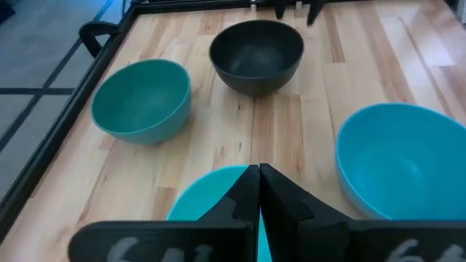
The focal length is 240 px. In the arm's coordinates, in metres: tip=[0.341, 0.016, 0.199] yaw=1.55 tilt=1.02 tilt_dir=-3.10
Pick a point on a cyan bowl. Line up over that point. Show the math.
Cyan bowl: at (400, 153)
Spot straight below the gripper: (262, 260)
Gap right in the picture ~ 0.187 m
Gap up in the picture ~ 0.115 m
Picture right, in the arm's axes = (cos(yaw), sin(yaw)) = (cos(1.55), sin(1.55)) = (0.021, 1.000)
Picture up, in the arm's axes = (-sin(yaw), cos(yaw)) = (-1.000, 0.021)
Move = gap right * picture right + gap up * picture up = 0.187 * (0.021, 1.000) + 0.115 * (-1.000, 0.021) = (-0.111, 0.189) m
New position = tip + move = (0.341, 0.016) + (-0.111, 0.189) = (0.230, 0.205) m
Distance to move = sqrt((-0.111)**2 + 0.189**2) = 0.219 m
Already lined up (within 0.02 m)? 0.219 >= 0.02, so no
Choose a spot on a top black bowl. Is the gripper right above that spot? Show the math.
Top black bowl: at (258, 47)
Spot straight below the gripper: (262, 260)
Gap right in the picture ~ 0.017 m
Gap up in the picture ~ 0.338 m
Picture right, in the arm's axes = (cos(yaw), sin(yaw)) = (cos(1.55), sin(1.55)) = (0.021, 1.000)
Picture up, in the arm's axes = (-sin(yaw), cos(yaw)) = (-1.000, 0.021)
Move = gap right * picture right + gap up * picture up = 0.017 * (0.021, 1.000) + 0.338 * (-1.000, 0.021) = (-0.338, 0.024) m
New position = tip + move = (0.341, 0.016) + (-0.338, 0.024) = (0.003, 0.040) m
Distance to move = sqrt((-0.338)**2 + 0.024**2) = 0.339 m
Lined up (within 0.02 m)? 0.339 >= 0.02, so no
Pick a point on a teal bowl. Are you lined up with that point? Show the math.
Teal bowl: at (141, 101)
Spot straight below the gripper: (262, 260)
Gap right in the picture ~ -0.190 m
Gap up in the picture ~ 0.244 m
Picture right, in the arm's axes = (cos(yaw), sin(yaw)) = (cos(1.55), sin(1.55)) = (0.021, 1.000)
Picture up, in the arm's axes = (-sin(yaw), cos(yaw)) = (-1.000, 0.021)
Move = gap right * picture right + gap up * picture up = -0.190 * (0.021, 1.000) + 0.244 * (-1.000, 0.021) = (-0.248, -0.185) m
New position = tip + move = (0.341, 0.016) + (-0.248, -0.185) = (0.093, -0.169) m
Distance to move = sqrt((-0.248)**2 + (-0.185)**2) = 0.309 m
Lined up (within 0.02 m)? 0.309 >= 0.02, so no
